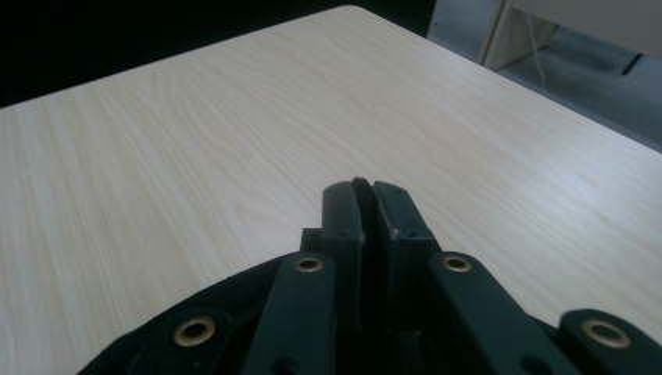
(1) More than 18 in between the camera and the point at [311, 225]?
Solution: no
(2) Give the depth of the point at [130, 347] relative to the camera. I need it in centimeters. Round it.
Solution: 6 cm
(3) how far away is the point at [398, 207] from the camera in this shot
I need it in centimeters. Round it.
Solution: 10 cm
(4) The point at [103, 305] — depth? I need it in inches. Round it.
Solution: 9 in
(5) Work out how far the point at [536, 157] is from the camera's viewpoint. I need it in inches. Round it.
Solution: 13 in
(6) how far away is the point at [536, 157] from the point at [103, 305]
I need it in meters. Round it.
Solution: 0.38 m
